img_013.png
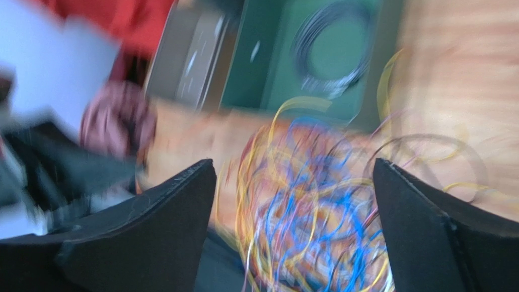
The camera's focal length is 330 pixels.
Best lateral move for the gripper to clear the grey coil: left.
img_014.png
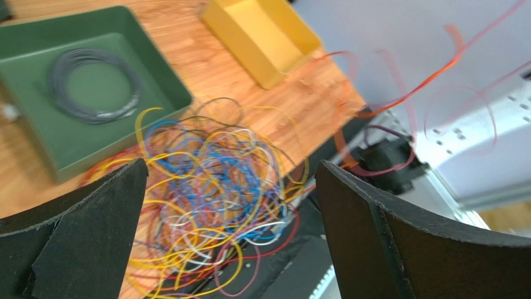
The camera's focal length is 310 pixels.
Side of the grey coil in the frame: left.
